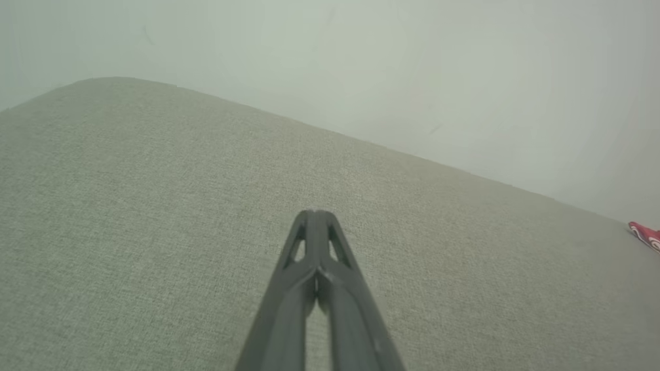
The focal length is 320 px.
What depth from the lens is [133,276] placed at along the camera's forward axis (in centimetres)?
18.1

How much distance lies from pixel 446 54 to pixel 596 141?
377 millimetres

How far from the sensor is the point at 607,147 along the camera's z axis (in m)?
0.685

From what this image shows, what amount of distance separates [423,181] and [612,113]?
1.727 feet

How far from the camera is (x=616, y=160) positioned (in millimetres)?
701

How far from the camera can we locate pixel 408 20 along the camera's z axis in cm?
55.6

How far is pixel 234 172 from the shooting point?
0.954ft

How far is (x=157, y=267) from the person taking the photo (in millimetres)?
190

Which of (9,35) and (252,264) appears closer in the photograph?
(252,264)

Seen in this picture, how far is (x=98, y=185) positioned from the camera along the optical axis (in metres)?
0.230

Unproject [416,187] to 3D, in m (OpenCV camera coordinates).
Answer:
(0.099, 0.002, 0.376)

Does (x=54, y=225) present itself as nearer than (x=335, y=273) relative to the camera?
No

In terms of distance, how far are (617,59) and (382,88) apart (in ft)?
1.383

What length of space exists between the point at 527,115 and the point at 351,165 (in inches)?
18.40

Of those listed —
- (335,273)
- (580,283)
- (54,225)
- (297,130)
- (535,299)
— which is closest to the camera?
(335,273)

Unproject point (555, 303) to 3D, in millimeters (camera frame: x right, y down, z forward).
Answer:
(192, 100, 281)

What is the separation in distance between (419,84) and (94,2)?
0.611 metres

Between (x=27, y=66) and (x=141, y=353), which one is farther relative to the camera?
(x=27, y=66)

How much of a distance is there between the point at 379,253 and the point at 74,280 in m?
0.206

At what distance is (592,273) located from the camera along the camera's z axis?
342mm

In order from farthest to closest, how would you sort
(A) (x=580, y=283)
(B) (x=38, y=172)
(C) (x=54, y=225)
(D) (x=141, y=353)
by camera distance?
(A) (x=580, y=283) → (B) (x=38, y=172) → (C) (x=54, y=225) → (D) (x=141, y=353)

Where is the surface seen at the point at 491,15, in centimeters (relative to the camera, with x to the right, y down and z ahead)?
(27.2, -28.7, 55.4)

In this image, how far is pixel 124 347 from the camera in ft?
0.496
